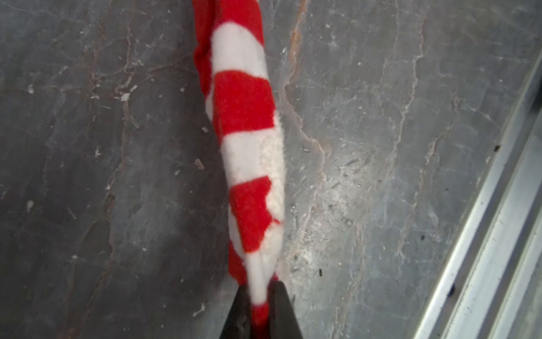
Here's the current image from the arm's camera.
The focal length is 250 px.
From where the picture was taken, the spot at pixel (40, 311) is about 12.0 centimetres away.
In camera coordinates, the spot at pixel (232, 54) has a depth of 10.1 centimetres.
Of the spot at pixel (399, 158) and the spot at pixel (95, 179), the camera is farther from the spot at pixel (399, 158).
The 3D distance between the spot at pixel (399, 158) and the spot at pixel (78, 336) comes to 20.4 centimetres.
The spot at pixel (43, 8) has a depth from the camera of 12.8 centimetres.
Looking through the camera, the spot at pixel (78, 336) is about 12.2 centimetres away.
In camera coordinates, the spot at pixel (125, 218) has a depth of 13.0 centimetres.
